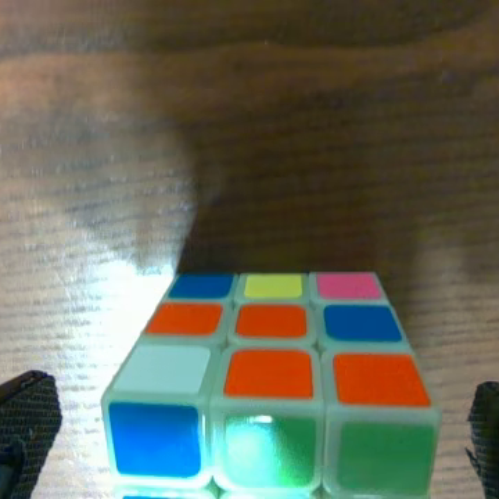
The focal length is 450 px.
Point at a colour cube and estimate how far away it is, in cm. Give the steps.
Location: (272, 381)
Edges: (110, 385), (424, 385)
Apparent span = 424 - 110 = 314 px
Actual span ≈ 5.5 cm
Depth = focal length × actual span / apparent span = 450 × 5.5 / 314 = 7.9 cm
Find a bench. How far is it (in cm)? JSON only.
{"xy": [29, 139], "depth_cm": 11.7}
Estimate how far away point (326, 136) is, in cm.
11.4
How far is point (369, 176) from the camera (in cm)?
11.6
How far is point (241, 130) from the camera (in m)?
0.114
